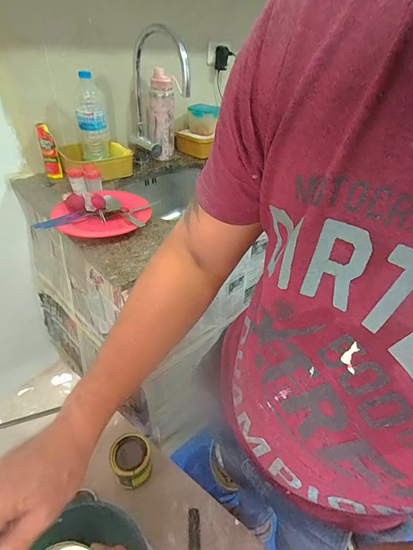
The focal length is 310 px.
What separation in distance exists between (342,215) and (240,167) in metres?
0.10

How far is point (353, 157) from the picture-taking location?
0.18m

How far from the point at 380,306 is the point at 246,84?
18.3 cm

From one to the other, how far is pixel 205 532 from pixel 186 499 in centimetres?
6.0

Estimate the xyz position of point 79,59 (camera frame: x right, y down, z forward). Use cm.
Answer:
(-39.5, -67.0, 95.8)

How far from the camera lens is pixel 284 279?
246mm

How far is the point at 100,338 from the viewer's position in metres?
0.86

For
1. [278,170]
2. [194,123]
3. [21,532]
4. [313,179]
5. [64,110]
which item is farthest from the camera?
[194,123]

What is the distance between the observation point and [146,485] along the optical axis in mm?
594

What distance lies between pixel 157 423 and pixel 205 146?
3.184ft

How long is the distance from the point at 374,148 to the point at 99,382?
327 millimetres

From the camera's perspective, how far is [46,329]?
4.026ft

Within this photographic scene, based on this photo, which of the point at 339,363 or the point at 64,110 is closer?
the point at 339,363

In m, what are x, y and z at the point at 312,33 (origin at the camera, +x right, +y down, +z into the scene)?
(0.063, -0.142, 0.181)

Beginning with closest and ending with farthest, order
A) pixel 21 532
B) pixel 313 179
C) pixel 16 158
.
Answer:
pixel 313 179 < pixel 21 532 < pixel 16 158

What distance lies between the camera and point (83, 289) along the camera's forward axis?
31.22 inches

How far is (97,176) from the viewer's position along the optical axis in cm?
82.4

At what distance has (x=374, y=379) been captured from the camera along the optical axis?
218 millimetres

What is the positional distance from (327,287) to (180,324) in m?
0.20

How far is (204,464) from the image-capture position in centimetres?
112.0

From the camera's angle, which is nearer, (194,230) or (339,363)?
(339,363)

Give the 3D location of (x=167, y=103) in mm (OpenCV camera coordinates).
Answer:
(-125, -550, 992)

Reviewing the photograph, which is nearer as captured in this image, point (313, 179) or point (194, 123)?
point (313, 179)
